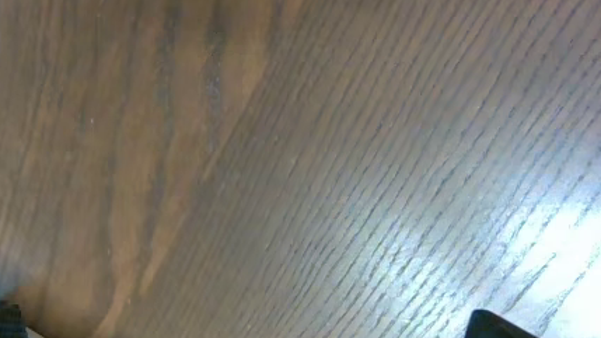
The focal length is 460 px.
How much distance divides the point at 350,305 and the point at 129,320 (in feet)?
0.393

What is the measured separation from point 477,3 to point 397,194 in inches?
3.07

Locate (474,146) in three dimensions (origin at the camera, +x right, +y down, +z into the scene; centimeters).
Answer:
(6.7, -0.9, 19.0)

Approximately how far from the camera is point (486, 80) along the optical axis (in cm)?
18.1

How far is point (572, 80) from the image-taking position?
0.586ft

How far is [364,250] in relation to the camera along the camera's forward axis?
8.24 inches

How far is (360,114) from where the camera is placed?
19.0 cm

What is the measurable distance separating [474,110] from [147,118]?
0.135 m

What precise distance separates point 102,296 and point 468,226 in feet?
0.611

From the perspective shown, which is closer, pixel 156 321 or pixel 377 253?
pixel 377 253

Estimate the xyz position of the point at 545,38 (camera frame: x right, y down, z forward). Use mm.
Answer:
(86, -46, 175)

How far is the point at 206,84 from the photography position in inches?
7.54

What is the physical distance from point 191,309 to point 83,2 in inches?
6.14

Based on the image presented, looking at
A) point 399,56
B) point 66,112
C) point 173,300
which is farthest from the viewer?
point 173,300

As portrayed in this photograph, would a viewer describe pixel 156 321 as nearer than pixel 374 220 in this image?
No

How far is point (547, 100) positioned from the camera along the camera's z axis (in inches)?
7.15

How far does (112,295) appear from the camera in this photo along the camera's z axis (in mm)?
234

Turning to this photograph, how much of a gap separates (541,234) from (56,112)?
0.719ft

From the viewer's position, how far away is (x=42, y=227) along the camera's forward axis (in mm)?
224

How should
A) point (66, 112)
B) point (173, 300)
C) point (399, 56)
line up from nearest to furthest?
point (399, 56) < point (66, 112) < point (173, 300)

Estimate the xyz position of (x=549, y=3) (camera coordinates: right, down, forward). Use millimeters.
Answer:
(85, -57, 171)

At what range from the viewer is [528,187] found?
19.3cm

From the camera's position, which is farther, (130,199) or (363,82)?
(130,199)
